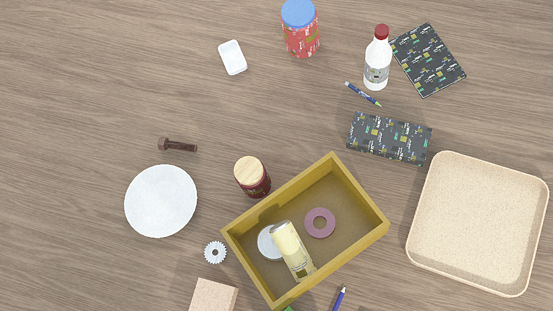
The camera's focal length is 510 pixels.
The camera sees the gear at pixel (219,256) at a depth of 1.181 m.
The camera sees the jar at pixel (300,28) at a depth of 1.197 m.
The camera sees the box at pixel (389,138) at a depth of 1.190 m.
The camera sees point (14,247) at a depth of 1.261 m.
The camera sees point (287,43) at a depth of 1.286 m.
